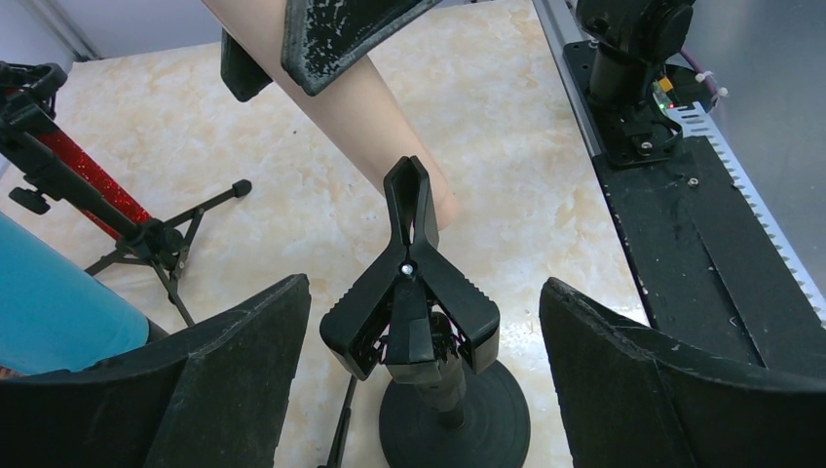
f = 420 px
end effector tip to the black clamp at column 411, row 283 distance	2.3 cm
the tripod stand at column 153, row 246 forward offset from fingertips along the gripper's axis	14.2 cm
the tripod stand at column 153, row 246 left or right of hand	left
